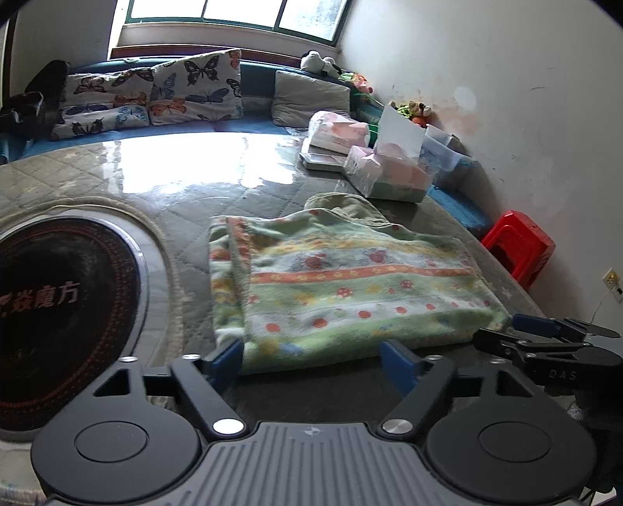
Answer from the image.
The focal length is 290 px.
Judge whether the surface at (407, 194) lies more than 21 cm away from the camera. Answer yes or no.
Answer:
Yes
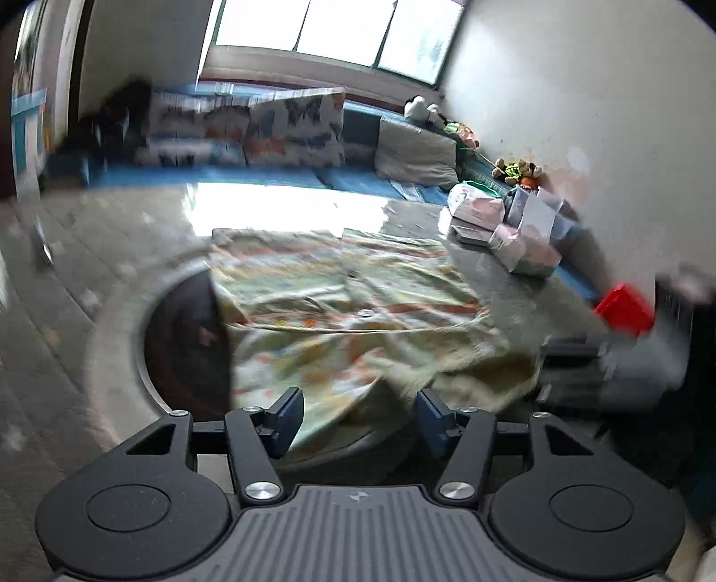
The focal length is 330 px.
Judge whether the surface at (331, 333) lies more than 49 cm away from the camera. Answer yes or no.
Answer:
No
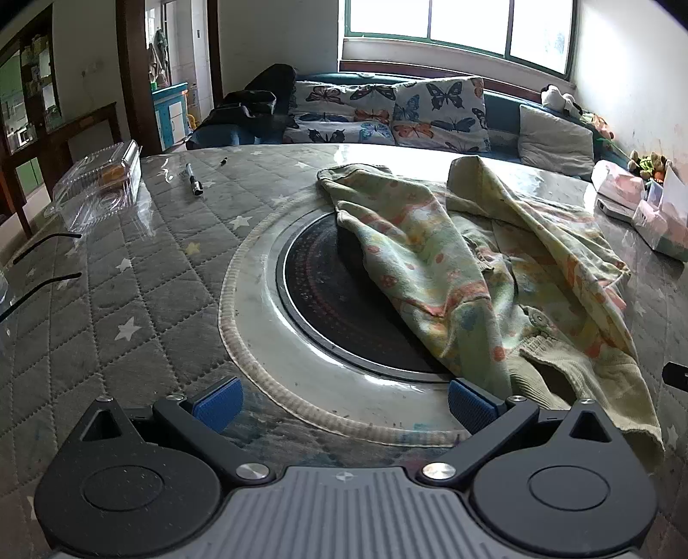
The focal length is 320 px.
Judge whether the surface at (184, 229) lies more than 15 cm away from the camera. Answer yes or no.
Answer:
Yes
